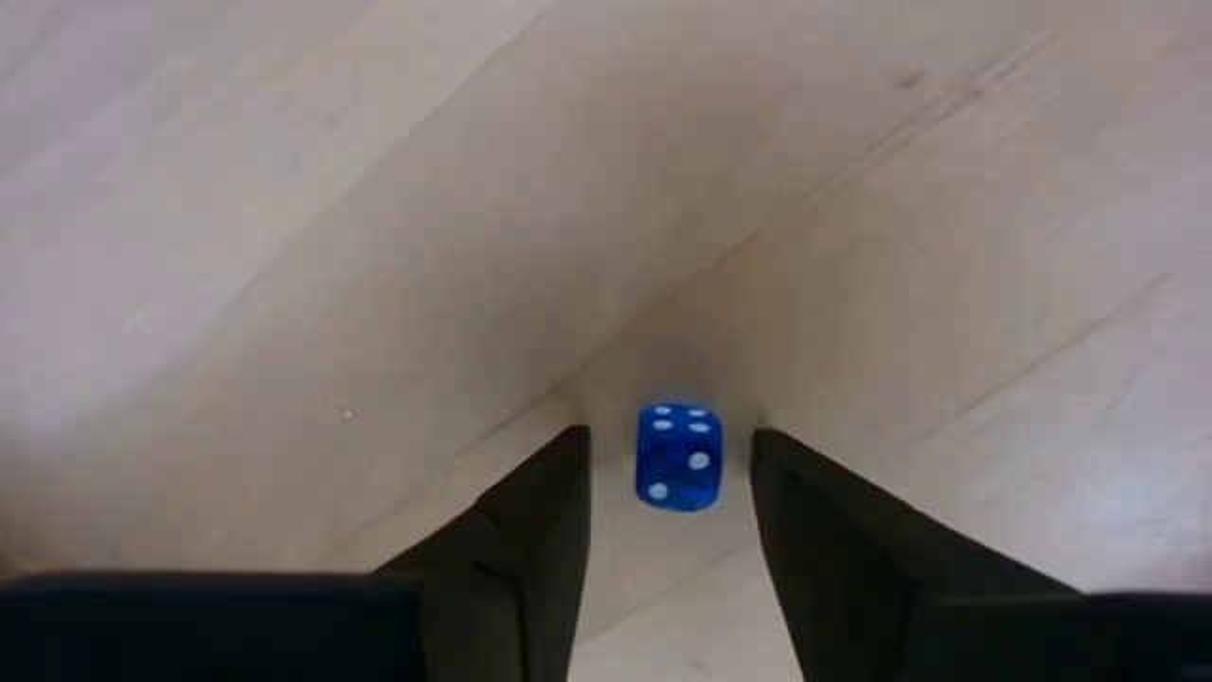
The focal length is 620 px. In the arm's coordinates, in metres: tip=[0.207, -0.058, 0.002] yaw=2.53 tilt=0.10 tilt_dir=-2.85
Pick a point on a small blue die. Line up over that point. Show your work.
Small blue die: at (677, 457)
Going straight down, the gripper lands at: (668, 455)
Offset right in the picture ≈ 0.000 m
Offset up in the picture ≈ 0.003 m
Picture right, in the arm's axes = (cos(yaw), sin(yaw)) = (cos(2.53), sin(2.53)) = (-0.819, 0.574)
Picture up, in the arm's axes = (-sin(yaw), cos(yaw)) = (-0.574, -0.819)
Move = offset right × picture right + offset up × picture up = 0.000 × (-0.819, 0.574) + 0.003 × (-0.574, -0.819) = (-0.002, -0.002) m
Target = tip + move = (0.207, -0.058) + (-0.002, -0.002) = (0.205, -0.060) m
Length of the move = √((-0.002)² + (-0.002)²) = 0.003 m
Lined up before moving (within 0.02 m)? 0.003 < 0.02, so yes
